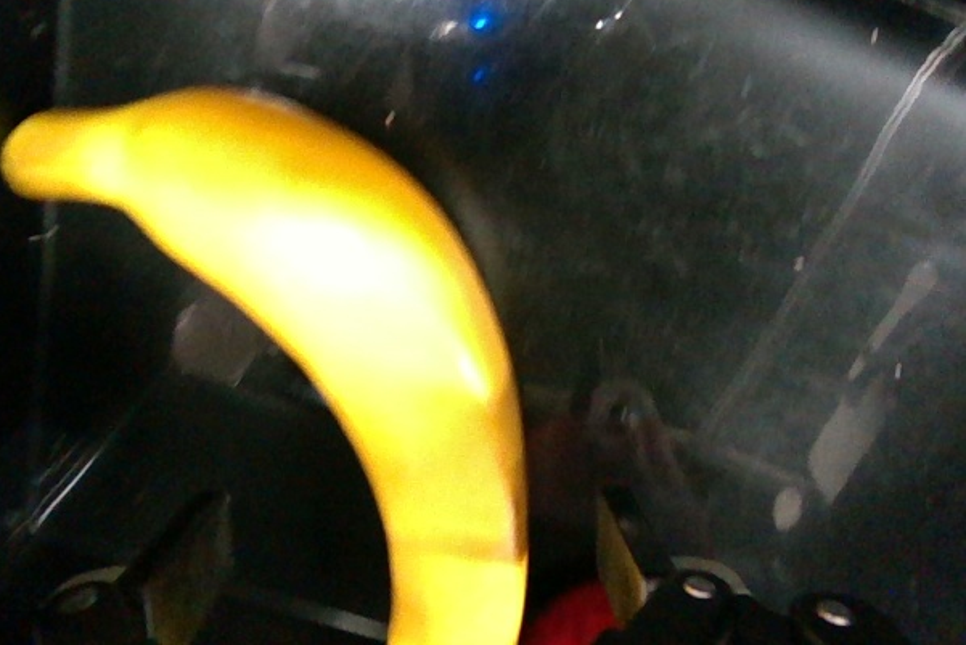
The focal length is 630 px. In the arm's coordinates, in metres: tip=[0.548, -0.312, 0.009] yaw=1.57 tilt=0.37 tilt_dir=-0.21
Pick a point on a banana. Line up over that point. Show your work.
Banana: pixel (275, 203)
Going straight down, the gripper lands at: (417, 501)
Offset right in the picture: about -0.018 m
Offset up in the picture: about 0.090 m
Picture right, in the arm's axes = (cos(yaw), sin(yaw)) = (cos(1.57), sin(1.57)) = (0.001, 1.000)
Picture up, in the arm's axes = (-sin(yaw), cos(yaw)) = (-1.000, 0.001)
Move = offset right * picture right + offset up * picture up = -0.018 * (0.001, 1.000) + 0.090 * (-1.000, 0.001) = (-0.090, -0.018) m
Goal = tip + move = (0.548, -0.312) + (-0.090, -0.018) = (0.458, -0.330) m
Length of the move = sqrt((-0.090)^2 + (-0.018)^2) = 0.092 m
Lined up before the move (within 0.02 m)? 0.092 >= 0.02, so no
